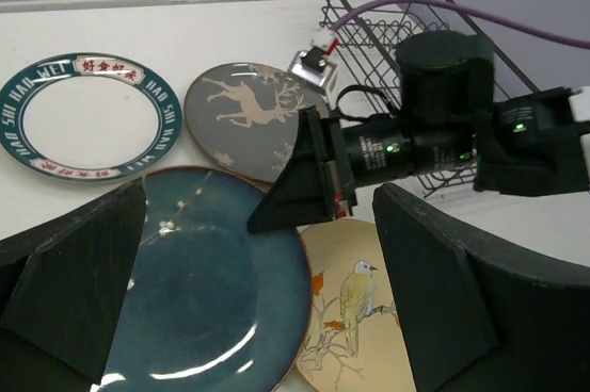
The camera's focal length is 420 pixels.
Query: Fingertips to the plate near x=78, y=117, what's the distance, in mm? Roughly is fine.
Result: 406
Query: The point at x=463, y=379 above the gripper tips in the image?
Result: no
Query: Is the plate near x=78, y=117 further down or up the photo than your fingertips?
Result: up
